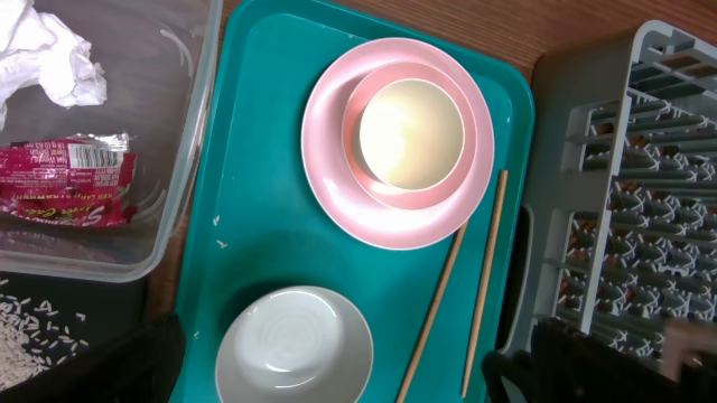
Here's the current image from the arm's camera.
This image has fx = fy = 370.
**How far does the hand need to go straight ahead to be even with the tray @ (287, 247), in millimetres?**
196 millimetres.

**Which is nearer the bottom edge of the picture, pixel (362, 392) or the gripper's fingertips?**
Pixel (362, 392).

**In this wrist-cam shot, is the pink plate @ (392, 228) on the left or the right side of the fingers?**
Right.

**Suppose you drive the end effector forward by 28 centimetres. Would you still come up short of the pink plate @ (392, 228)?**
Nope.

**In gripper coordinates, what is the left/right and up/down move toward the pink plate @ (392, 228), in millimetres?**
30 millimetres to the right; 96 millimetres down.

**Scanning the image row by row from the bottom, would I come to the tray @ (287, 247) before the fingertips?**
Nope.

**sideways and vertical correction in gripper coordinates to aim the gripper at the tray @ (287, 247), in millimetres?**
63 millimetres to the left; 102 millimetres down.

